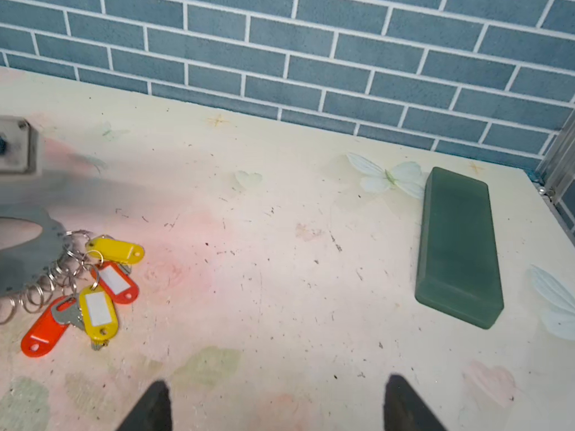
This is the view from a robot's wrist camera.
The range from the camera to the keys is 31.2 centimetres.
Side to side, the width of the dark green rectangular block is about 7.8 centimetres.
